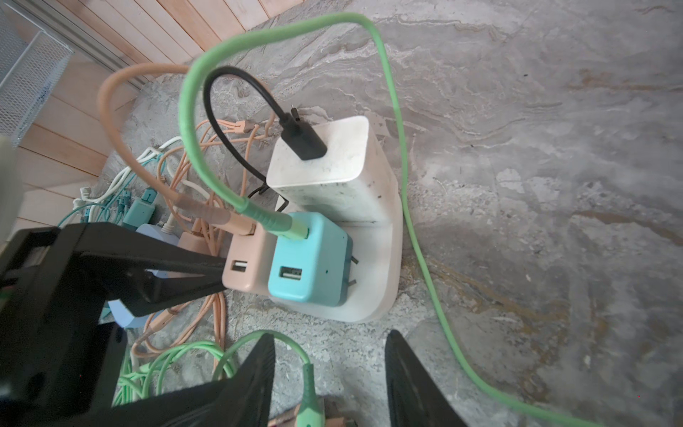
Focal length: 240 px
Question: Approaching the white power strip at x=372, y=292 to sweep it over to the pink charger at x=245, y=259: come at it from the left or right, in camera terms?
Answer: right

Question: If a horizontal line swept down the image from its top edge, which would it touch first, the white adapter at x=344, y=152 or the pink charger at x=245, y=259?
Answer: the white adapter

